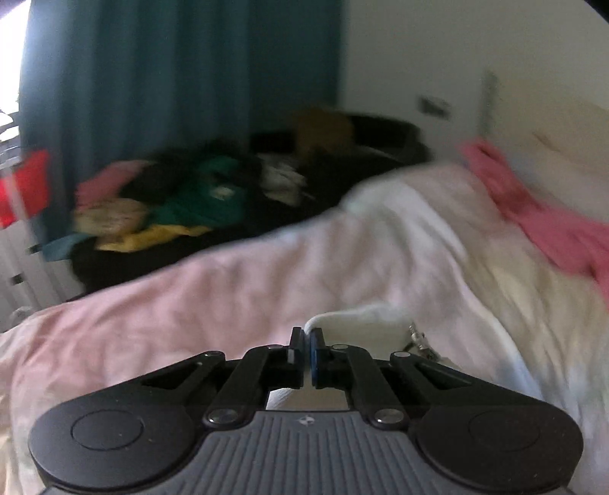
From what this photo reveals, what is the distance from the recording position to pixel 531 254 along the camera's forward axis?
1.379 feet

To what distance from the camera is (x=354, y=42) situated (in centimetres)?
134.0

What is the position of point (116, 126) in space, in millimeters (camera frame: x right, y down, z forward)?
(-897, -663, 987)

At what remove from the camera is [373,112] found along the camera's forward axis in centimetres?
146.7

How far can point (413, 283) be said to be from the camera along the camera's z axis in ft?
1.136

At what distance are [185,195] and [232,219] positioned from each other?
0.214 metres

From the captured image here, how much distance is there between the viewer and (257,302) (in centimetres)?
31.1

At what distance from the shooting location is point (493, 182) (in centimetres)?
57.5

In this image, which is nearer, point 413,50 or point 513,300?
point 513,300

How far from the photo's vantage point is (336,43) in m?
1.364

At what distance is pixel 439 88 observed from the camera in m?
1.090

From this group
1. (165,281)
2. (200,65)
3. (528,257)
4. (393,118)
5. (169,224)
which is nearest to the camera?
(165,281)

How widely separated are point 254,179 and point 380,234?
2.277 feet

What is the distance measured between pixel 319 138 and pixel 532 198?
1.028 meters

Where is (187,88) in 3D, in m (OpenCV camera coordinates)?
(-0.589, -0.876, 1.094)

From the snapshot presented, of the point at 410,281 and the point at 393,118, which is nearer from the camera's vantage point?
the point at 410,281

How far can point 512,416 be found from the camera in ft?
0.169

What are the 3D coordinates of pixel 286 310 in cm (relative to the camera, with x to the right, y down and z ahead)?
(-2.4, 4.4, 30.7)

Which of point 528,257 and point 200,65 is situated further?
point 200,65

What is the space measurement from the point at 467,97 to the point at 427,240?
42.79 inches

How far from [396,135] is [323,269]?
127.7cm

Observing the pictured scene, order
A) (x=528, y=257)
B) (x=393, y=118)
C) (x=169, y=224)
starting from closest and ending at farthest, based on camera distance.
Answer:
(x=528, y=257) → (x=169, y=224) → (x=393, y=118)

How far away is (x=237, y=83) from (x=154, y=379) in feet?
5.068
